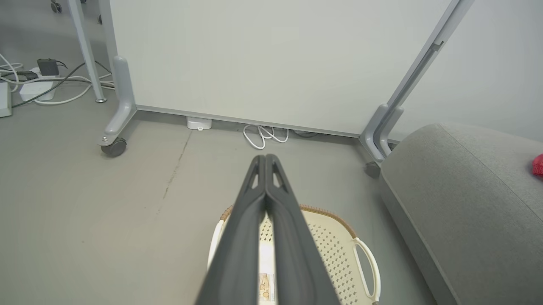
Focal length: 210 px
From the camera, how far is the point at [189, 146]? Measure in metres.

About 0.738 metres

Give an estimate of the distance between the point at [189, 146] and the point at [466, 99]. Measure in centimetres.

About 113.0 centimetres

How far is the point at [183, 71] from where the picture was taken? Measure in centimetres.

About 66.7 centimetres

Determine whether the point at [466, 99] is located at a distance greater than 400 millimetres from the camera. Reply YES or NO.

YES

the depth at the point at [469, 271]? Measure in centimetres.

About 38.9 centimetres

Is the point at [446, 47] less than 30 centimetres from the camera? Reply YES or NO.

NO

